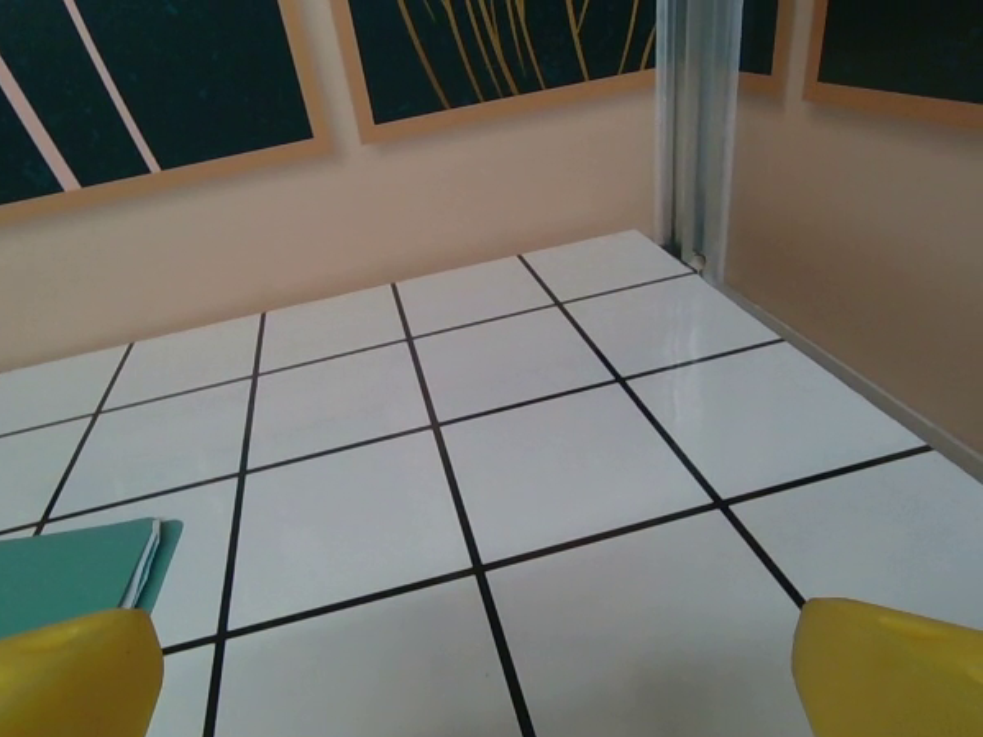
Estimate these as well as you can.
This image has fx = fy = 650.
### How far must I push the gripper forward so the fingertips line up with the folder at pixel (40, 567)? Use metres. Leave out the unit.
0.153

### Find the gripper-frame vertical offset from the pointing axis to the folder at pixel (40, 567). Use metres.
down by 0.120

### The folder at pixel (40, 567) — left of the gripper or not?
yes

